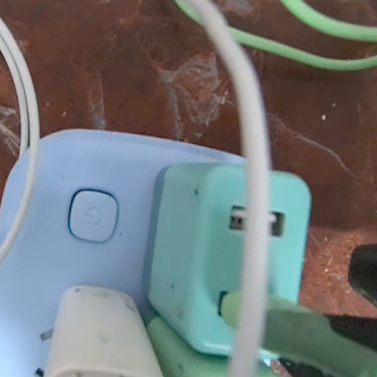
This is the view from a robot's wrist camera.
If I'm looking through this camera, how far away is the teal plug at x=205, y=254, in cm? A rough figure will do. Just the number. 10
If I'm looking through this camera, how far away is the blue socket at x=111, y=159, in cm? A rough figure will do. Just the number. 14
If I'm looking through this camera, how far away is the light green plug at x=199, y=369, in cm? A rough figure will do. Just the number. 10
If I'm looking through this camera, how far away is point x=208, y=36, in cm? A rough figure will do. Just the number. 18
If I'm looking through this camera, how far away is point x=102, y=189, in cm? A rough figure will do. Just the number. 14
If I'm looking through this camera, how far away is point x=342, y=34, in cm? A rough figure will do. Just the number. 19
